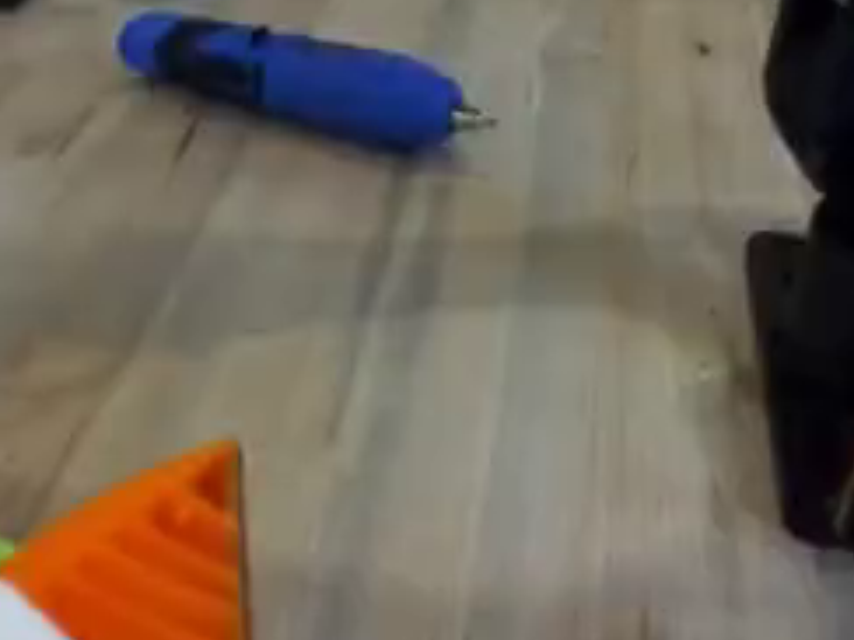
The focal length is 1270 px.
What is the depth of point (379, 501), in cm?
43.6
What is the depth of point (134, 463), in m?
0.45
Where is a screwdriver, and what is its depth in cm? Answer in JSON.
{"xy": [362, 96], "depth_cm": 63.9}
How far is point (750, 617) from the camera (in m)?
0.39
